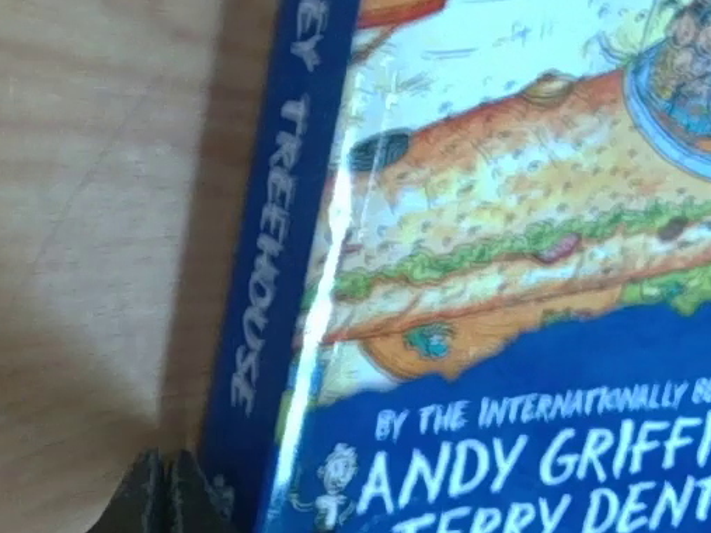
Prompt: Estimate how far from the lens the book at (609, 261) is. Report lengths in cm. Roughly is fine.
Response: About 15 centimeters.

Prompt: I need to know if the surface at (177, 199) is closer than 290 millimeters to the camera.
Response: yes

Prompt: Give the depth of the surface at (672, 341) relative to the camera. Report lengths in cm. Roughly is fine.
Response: It's 16 centimeters away.

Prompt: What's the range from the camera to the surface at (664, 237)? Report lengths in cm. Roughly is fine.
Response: Maybe 16 centimeters.

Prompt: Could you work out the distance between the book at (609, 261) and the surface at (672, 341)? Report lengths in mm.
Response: Approximately 21 millimeters.

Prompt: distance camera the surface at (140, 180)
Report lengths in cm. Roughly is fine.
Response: 13 centimeters from the camera.

